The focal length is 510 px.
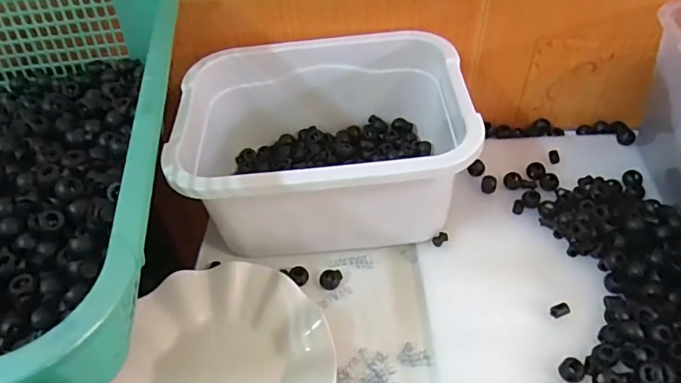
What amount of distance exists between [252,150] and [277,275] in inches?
6.95

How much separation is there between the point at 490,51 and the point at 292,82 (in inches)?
8.08

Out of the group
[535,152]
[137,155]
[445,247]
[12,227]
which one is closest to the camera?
[137,155]

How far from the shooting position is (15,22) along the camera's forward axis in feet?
1.54

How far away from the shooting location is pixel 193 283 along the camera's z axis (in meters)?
0.44

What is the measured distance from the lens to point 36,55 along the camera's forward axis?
1.605 ft

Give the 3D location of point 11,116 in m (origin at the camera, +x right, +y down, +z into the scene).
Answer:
(-0.267, -0.061, 0.411)

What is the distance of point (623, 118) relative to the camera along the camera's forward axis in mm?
580

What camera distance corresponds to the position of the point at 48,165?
350 millimetres

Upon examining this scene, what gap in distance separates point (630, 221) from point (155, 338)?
16.41 inches

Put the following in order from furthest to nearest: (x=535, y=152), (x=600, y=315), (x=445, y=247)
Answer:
(x=535, y=152) → (x=445, y=247) → (x=600, y=315)

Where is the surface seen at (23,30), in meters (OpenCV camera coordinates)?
(-0.297, -0.150, 0.475)

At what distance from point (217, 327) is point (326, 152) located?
0.664 ft

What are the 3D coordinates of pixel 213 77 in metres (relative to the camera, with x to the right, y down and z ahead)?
(-0.120, -0.108, 0.481)

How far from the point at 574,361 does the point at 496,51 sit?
30.5cm

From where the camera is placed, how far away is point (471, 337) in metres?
0.41

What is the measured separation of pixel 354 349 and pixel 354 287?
2.34 inches

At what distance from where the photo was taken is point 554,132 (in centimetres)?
57.4

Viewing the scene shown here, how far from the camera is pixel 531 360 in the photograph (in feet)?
1.27

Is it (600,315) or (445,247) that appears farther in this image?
(445,247)

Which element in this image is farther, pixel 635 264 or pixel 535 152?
pixel 535 152

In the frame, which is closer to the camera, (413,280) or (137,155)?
(137,155)

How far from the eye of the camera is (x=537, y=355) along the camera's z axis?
1.276 feet
